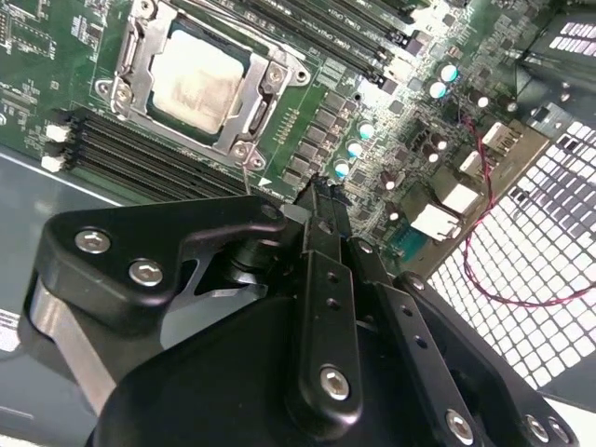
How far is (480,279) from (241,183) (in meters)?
0.14

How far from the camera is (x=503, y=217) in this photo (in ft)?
0.60

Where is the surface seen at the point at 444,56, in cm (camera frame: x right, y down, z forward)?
(7.6, -8.5, 18.7)

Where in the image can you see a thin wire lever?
(245, 173)

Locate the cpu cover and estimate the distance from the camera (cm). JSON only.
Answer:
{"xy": [265, 80], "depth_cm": 19.4}

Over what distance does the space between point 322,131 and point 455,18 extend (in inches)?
3.33

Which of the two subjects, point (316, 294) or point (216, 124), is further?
point (216, 124)

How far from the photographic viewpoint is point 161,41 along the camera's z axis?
182 mm

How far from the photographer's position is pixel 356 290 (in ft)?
0.35

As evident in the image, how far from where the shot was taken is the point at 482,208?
0.20 meters

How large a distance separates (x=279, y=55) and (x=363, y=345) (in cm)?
15.6

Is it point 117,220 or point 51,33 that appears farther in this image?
point 51,33

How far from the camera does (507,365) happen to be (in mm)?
94

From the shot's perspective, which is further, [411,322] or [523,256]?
[523,256]

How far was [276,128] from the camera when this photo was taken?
0.21 m

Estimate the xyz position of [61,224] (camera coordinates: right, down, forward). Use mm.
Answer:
(-45, 1, 70)

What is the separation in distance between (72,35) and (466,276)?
23.8 centimetres

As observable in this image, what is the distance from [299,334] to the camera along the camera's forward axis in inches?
2.83

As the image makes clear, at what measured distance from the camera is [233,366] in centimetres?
6.5
